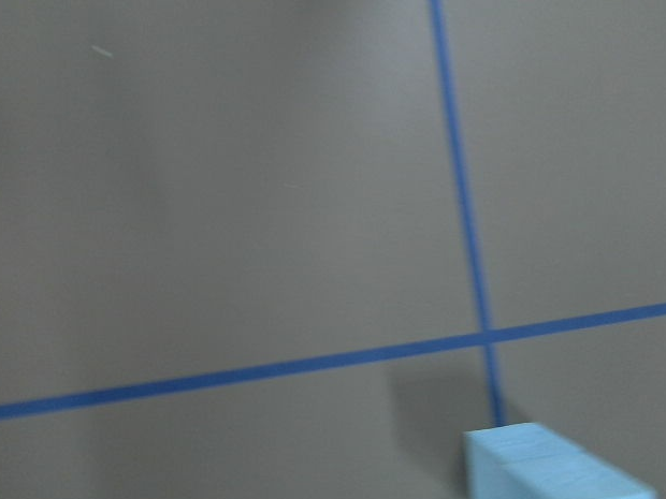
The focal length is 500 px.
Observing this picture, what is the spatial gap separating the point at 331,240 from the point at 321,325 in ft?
0.206

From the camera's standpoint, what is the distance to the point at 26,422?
13.03 inches

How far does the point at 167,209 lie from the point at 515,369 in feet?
0.948

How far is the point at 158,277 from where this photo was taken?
346mm

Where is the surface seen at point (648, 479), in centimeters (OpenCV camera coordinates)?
(26.0, 19.0, 41.0)

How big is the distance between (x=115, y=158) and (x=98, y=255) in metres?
0.068

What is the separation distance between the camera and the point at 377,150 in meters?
0.373

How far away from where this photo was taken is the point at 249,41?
0.357m

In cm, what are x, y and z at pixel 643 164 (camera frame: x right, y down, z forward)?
(25.5, -7.0, 40.9)

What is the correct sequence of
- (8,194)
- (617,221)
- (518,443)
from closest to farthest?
(8,194)
(518,443)
(617,221)

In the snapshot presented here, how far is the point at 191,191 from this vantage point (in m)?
0.350

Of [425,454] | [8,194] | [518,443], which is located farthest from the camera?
[425,454]

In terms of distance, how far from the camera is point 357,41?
370 millimetres

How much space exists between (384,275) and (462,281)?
6.2cm

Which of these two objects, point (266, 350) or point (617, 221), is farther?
point (617, 221)

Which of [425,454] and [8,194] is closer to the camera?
[8,194]

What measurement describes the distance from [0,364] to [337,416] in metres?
0.233

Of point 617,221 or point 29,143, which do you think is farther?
point 617,221

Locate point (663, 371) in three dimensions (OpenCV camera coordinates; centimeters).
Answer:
(27.3, 10.1, 41.3)

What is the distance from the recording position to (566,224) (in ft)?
1.305

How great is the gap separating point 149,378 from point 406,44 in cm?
30.6

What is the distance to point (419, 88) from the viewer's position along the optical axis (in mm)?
378

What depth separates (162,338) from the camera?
34.6cm
